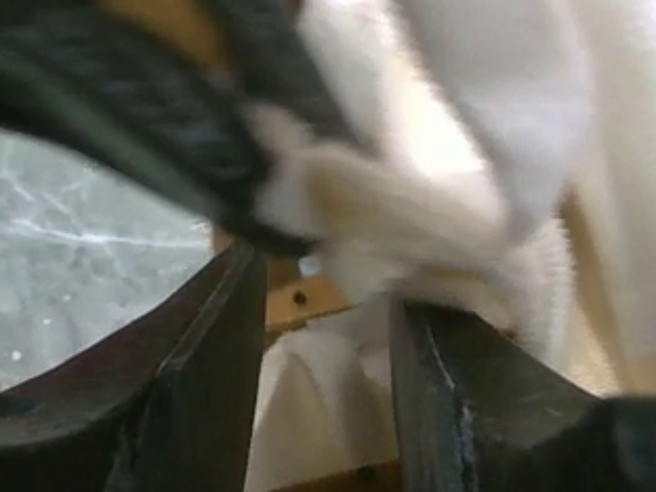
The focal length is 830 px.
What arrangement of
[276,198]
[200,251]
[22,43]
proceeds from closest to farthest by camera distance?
[22,43] → [276,198] → [200,251]

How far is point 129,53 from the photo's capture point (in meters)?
0.060

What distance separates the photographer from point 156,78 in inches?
2.47

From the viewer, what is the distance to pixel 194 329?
0.102 metres

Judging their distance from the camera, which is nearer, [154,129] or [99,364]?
[154,129]

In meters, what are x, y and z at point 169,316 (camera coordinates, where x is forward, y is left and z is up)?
(0.107, 0.020, -0.009)

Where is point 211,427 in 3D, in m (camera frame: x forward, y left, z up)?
(0.104, 0.014, -0.022)

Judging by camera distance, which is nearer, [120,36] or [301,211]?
[120,36]

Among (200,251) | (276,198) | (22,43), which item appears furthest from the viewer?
(200,251)

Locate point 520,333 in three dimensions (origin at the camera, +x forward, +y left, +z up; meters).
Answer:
(0.104, -0.024, -0.011)

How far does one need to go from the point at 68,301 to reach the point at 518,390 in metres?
0.242

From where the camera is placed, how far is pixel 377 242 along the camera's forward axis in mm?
86

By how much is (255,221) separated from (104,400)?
2.2 centimetres

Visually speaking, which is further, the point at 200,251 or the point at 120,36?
the point at 200,251

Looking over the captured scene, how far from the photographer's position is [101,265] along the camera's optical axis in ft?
0.977

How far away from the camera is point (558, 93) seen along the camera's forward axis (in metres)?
0.072

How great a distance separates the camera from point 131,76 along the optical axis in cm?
6.1

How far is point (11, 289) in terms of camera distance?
0.303 m

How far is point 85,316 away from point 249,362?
0.583 ft

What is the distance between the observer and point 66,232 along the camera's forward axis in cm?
30.4

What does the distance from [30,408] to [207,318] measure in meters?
0.032

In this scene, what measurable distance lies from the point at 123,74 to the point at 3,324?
0.866 ft
